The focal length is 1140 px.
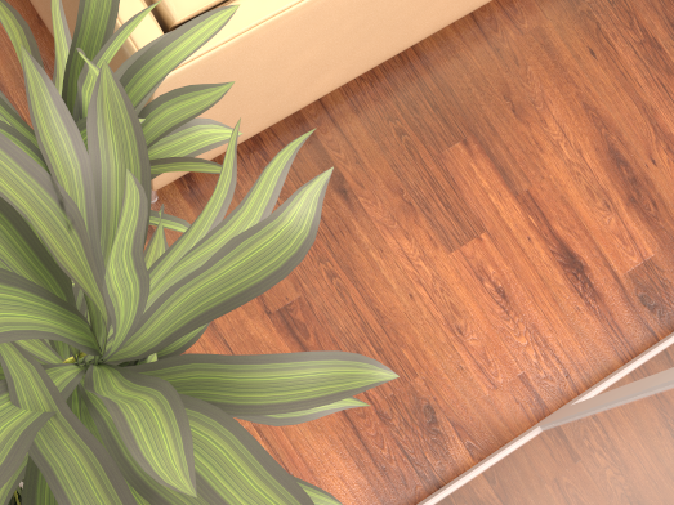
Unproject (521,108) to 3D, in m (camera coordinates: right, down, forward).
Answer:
(0.50, -0.39, 3.19)

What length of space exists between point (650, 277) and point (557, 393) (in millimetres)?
426

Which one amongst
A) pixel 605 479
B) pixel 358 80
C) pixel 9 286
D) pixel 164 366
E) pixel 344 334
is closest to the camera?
pixel 9 286

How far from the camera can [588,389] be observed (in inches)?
117

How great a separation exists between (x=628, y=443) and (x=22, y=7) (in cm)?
202

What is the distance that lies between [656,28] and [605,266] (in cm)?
72

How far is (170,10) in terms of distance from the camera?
7.26 feet

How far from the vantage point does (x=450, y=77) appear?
10.4 feet

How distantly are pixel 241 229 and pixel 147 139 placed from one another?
53 centimetres

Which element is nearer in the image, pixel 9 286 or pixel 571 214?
pixel 9 286

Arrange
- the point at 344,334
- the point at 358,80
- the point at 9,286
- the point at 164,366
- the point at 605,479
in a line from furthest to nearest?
the point at 358,80 > the point at 344,334 > the point at 605,479 > the point at 164,366 > the point at 9,286

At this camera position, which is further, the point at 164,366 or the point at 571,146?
the point at 571,146

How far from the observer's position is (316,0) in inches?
90.8

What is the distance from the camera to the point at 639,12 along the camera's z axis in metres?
3.32

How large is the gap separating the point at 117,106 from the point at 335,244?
6.14 ft

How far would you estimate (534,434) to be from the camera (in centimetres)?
278

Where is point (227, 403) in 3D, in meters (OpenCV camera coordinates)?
(-0.11, 0.15, 1.10)

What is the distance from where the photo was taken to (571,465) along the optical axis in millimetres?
1903

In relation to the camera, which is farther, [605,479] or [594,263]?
[594,263]

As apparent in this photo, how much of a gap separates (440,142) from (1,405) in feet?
7.33

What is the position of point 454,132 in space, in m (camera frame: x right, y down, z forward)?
(0.32, -0.32, 3.14)

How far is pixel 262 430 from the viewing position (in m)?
2.84

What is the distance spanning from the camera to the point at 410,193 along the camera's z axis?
3072 mm
